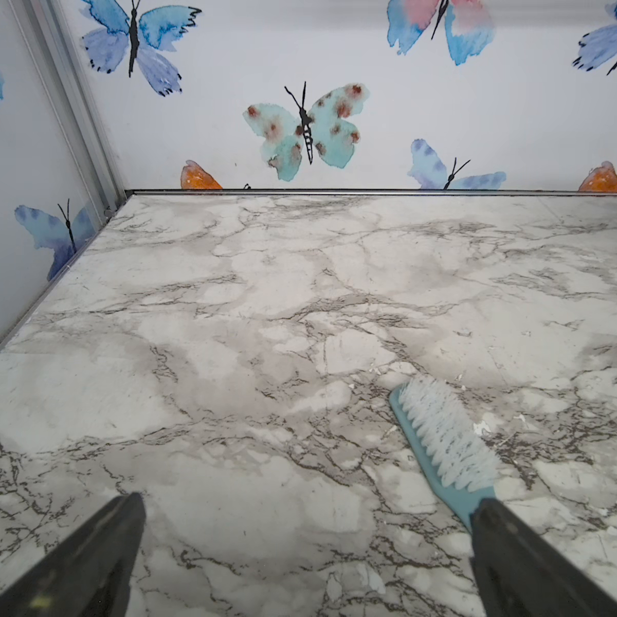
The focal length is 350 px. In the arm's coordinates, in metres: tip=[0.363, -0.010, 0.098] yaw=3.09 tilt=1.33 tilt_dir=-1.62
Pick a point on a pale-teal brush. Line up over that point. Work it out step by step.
Pale-teal brush: pixel (443, 437)
Going straight down, the gripper lands at: (301, 603)
Error right in the image ~ 0.082 m
Error up in the image ~ 0.066 m
Image right, in the arm's axes = (cos(yaw), sin(yaw)) = (cos(3.09), sin(3.09)) = (-0.999, 0.052)
Image up, in the arm's axes = (-sin(yaw), cos(yaw)) = (-0.052, -0.999)
Move = error right * image right + error up * image up = 0.082 * (-0.999, 0.052) + 0.066 * (-0.052, -0.999) = (-0.085, -0.062) m
Goal = tip + move = (0.363, -0.010) + (-0.085, -0.062) = (0.278, -0.072) m
Distance to move = sqrt((-0.085)**2 + (-0.062)**2) = 0.105 m
Lined up to begin with (within 0.02 m)? 0.105 >= 0.02, so no
